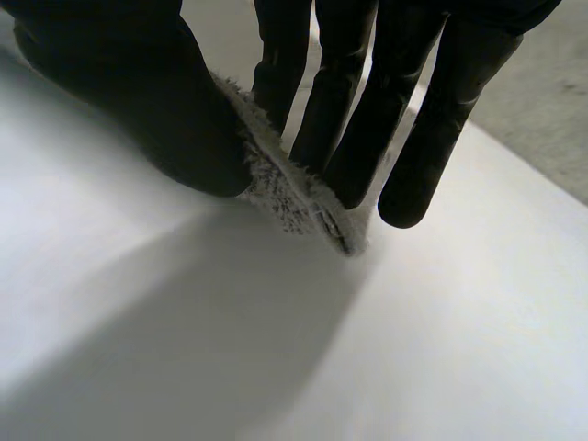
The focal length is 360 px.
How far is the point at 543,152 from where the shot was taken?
0.536 meters

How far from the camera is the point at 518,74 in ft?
1.688

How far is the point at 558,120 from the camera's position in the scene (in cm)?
51.2

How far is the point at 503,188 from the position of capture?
0.485 metres

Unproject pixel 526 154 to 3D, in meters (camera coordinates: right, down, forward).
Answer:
(0.360, -0.096, 0.547)

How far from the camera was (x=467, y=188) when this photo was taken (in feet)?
1.492

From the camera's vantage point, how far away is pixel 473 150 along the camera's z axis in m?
0.518

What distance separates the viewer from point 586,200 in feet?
1.748

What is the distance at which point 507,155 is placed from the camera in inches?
21.46

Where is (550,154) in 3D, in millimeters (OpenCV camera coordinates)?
(386, -93, 532)

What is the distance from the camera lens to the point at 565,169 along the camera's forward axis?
0.530 m

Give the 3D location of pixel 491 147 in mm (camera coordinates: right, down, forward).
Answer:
(303, -106, 541)
